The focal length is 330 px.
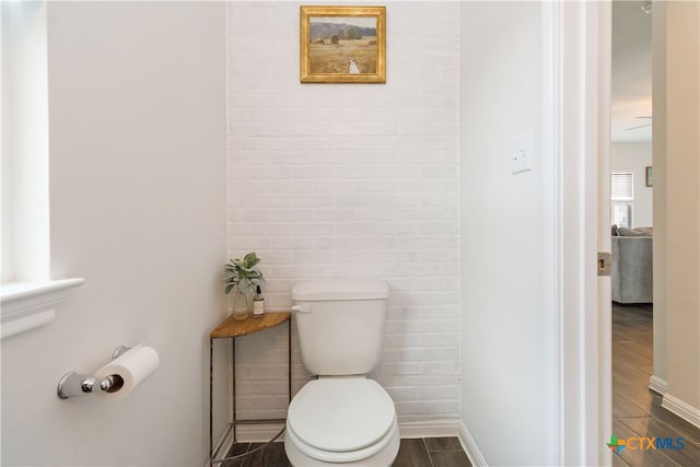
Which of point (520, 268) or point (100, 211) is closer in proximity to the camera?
point (100, 211)

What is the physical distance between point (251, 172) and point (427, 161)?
0.85 m

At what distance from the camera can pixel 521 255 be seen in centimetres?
104

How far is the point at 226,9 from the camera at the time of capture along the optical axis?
60.8 inches

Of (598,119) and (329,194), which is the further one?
(329,194)

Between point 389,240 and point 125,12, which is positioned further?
point 389,240

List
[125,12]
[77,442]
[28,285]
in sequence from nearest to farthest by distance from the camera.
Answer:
1. [28,285]
2. [77,442]
3. [125,12]

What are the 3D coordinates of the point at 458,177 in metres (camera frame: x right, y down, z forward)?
(0.53, -0.27, 1.59)

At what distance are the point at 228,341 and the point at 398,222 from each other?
3.28 feet

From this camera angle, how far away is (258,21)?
1.55 metres

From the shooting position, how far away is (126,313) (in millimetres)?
855

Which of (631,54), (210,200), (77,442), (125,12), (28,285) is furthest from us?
(631,54)

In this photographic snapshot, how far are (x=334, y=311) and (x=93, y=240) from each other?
90cm

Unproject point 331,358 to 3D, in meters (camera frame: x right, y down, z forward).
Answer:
(-0.08, 0.54, 1.42)

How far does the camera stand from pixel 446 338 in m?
1.61

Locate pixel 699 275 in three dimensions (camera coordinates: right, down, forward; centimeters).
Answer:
(172, 21, 162)

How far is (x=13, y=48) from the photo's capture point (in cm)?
62

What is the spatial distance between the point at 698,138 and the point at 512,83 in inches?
50.7

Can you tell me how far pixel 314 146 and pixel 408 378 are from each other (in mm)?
1218

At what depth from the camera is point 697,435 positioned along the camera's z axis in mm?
1533

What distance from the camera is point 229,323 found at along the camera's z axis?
142 centimetres

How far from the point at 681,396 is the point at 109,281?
2.58 metres

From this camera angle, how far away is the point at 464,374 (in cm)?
156
